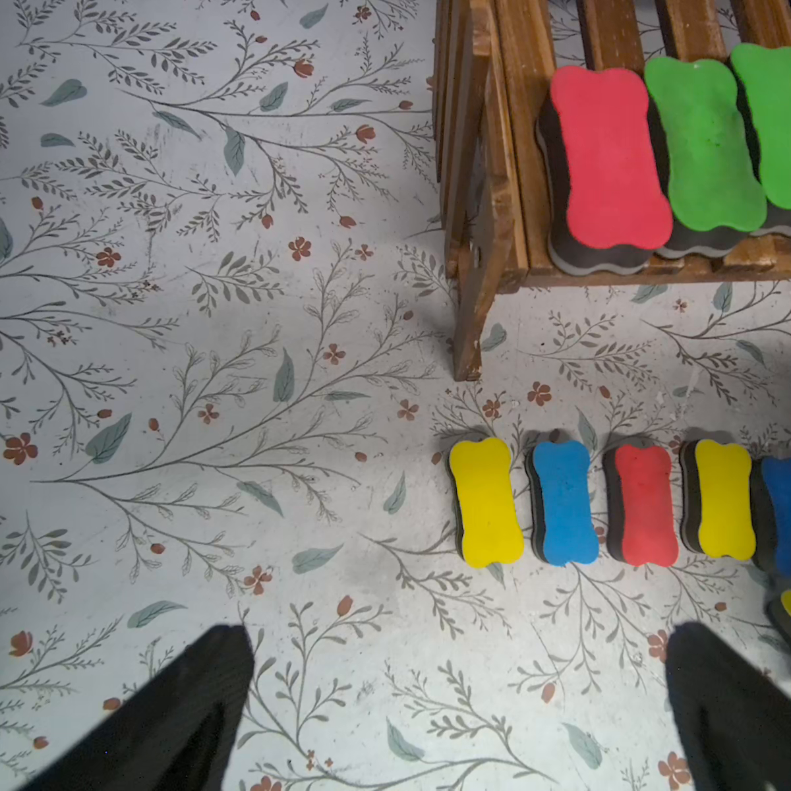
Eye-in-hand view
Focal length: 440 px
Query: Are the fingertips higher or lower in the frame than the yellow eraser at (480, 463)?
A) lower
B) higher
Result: A
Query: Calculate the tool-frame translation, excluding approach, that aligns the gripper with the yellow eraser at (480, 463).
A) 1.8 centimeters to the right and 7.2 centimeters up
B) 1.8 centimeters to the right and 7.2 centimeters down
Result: B
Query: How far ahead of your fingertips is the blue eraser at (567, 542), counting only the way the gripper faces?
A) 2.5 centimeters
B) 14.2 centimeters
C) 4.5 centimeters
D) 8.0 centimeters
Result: B
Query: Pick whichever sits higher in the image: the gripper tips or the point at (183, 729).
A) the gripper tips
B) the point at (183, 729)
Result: A
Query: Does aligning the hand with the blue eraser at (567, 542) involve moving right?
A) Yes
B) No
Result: A
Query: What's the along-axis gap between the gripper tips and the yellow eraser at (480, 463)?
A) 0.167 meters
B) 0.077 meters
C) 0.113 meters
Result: A
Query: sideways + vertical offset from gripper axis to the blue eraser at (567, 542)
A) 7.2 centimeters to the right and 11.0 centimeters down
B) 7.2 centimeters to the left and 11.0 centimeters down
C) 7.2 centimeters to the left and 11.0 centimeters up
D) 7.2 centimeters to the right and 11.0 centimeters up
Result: A
